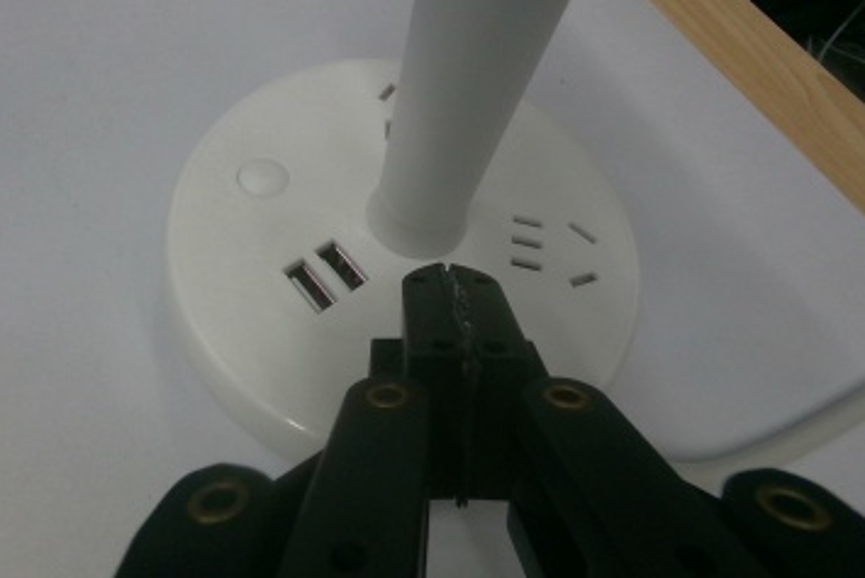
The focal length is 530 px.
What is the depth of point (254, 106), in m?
0.139
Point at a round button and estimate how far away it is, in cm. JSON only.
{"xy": [261, 179], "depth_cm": 12.7}
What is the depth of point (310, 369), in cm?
10.7
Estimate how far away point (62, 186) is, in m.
0.152
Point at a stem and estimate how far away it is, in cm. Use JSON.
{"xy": [461, 113], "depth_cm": 7.7}
